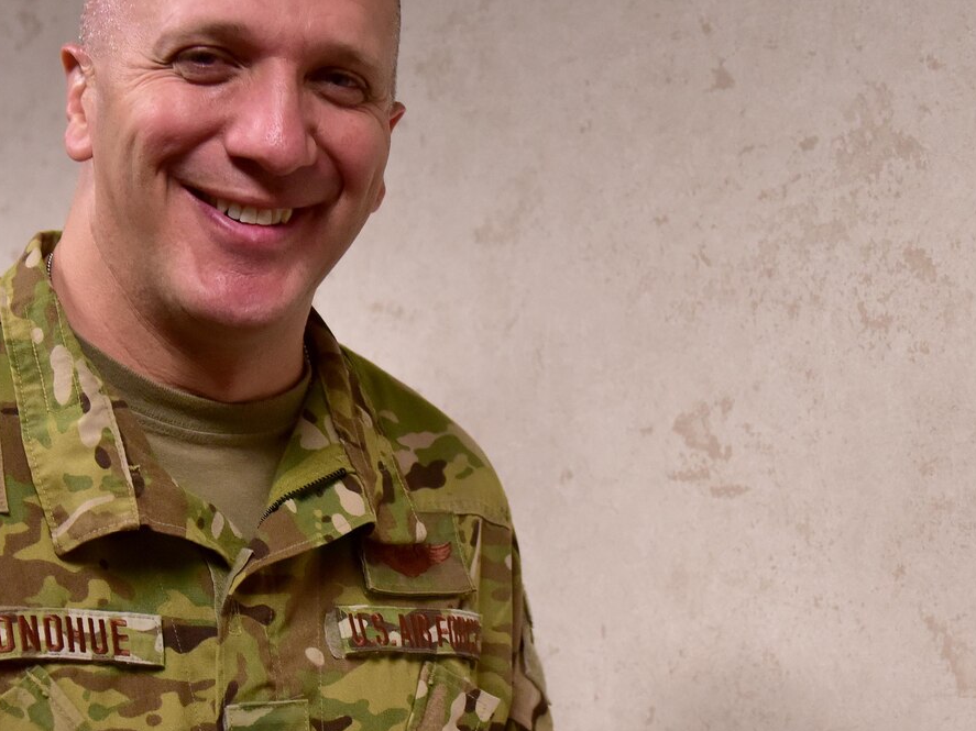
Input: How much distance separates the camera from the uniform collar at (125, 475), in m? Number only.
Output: 1.240
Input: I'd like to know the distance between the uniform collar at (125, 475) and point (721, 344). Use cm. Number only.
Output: 48.1
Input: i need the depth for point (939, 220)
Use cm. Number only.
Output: 146.1
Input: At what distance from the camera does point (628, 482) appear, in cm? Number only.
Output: 166.1
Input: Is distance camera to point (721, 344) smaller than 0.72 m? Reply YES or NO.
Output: NO
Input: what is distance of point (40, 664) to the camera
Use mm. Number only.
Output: 1220
